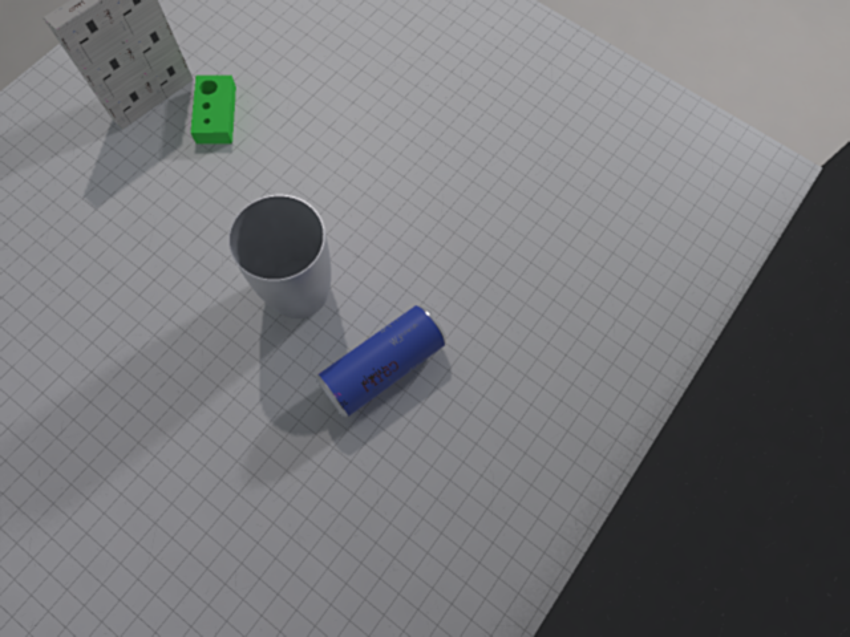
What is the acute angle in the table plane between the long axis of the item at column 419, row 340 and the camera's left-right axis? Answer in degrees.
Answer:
38
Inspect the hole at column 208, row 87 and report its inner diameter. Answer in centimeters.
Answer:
2.2
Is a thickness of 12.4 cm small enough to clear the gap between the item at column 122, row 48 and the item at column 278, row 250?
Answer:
Yes.
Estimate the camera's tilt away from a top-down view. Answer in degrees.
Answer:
20
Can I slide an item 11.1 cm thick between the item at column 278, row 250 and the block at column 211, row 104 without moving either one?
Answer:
Yes.
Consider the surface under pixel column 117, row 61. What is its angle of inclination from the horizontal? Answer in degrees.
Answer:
90
